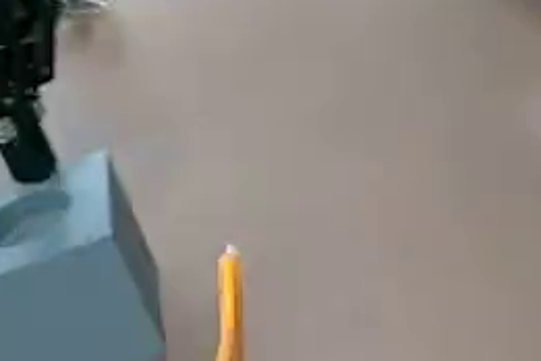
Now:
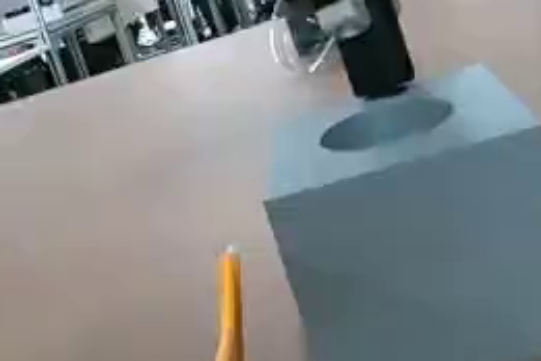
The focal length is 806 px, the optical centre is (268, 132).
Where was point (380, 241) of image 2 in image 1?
[17, 313]
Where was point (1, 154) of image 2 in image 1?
out of view
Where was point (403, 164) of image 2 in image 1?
[23, 267]
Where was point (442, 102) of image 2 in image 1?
[65, 197]
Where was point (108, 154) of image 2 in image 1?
out of view
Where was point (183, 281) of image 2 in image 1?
out of view
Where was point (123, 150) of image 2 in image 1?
out of view
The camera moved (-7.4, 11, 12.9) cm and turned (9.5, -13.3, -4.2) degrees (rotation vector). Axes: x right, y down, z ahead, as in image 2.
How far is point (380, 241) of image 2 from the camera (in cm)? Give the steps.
In image 1: (17, 313)
Lens distortion: small
Corrected for the turn = (17, 313) rotated by (-9.5, 13.3, 4.2) degrees = (187, 436)
Disparity in y = 436 − 241 = 195 px
Pixels from centre = 436 − 132 = 304 px
Depth = (focal length × move down − pixels from centre × move ahead) ÷ disparity = (806 × 11 − 304 × 12.9) ÷ 195 = (8866 − 3921.6) ÷ 195 = 4944.4 ÷ 195 = 25.4 cm
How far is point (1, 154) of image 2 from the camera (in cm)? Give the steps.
In image 1: out of view, so can't triangulate
Depth ≈ 95.8 cm
